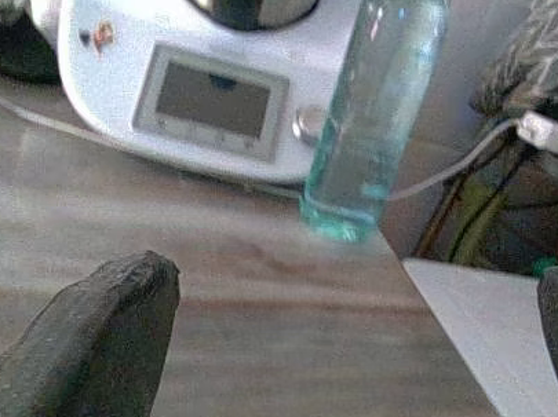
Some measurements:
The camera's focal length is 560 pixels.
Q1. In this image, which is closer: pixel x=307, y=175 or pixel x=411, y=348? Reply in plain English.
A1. Pixel x=411, y=348, I think.

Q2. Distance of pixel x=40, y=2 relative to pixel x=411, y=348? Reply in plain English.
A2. Around 21.2 inches.

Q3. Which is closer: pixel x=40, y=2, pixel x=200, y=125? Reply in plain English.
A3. Pixel x=200, y=125 sits closer.

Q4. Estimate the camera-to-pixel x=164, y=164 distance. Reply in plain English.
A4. 20.2 inches or so.

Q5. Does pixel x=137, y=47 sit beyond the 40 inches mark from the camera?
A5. no

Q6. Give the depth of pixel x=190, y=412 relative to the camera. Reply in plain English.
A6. About 9.6 inches.

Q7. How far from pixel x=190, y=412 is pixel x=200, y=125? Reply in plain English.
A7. ~11.5 inches

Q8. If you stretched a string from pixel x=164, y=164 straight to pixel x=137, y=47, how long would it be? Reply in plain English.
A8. The distance is about 4.0 inches.

